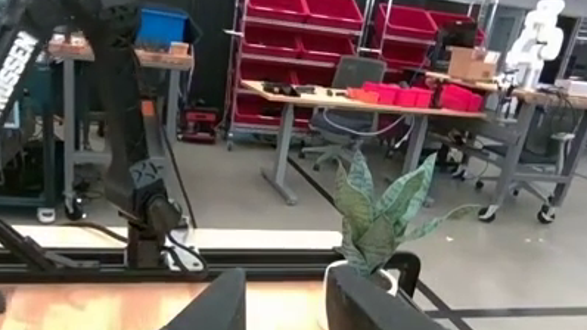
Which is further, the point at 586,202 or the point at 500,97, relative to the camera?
the point at 586,202

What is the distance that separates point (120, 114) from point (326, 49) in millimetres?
4087

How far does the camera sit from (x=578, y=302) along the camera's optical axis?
266.4 cm

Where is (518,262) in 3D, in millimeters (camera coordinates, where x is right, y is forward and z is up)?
(1362, 3033, -606)

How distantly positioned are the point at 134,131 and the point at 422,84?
3965 mm

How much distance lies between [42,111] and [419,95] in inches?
97.93

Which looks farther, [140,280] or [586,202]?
[586,202]

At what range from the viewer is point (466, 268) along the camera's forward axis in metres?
2.848

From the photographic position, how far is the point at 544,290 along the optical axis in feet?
8.977

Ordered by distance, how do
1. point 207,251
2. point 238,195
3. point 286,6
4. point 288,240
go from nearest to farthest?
1. point 207,251
2. point 288,240
3. point 238,195
4. point 286,6

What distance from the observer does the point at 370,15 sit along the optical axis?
4727 mm

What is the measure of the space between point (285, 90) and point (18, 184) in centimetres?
185.9

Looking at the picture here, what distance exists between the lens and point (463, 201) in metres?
4.015

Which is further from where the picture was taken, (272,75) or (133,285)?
(272,75)

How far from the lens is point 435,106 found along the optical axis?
3616 millimetres

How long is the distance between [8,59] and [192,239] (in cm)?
38.6

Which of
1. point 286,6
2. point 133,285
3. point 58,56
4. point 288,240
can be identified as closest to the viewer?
point 133,285

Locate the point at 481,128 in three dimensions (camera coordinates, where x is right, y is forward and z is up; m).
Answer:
(1.388, 3.770, 0.260)

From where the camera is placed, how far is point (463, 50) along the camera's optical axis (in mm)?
3830

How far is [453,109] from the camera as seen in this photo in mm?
3549

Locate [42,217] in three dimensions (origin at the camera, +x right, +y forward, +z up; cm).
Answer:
(-140.6, 250.2, -28.8)

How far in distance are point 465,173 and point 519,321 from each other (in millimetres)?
2394

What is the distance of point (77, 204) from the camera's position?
8.698 feet
